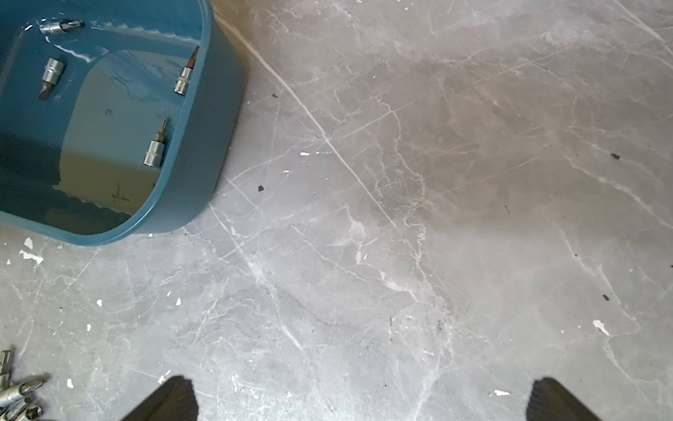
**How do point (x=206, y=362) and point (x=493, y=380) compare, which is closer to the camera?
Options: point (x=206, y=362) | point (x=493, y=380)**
point (x=493, y=380)

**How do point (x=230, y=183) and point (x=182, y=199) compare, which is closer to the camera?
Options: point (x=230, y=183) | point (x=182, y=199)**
point (x=182, y=199)

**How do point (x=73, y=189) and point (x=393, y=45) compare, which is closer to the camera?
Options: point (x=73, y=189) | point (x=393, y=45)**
point (x=393, y=45)

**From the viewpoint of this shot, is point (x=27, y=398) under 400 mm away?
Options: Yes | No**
Yes

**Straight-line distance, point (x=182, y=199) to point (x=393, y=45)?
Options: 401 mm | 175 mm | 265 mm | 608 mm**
175 mm

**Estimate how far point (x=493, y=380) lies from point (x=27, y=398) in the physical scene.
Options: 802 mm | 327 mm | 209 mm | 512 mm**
327 mm

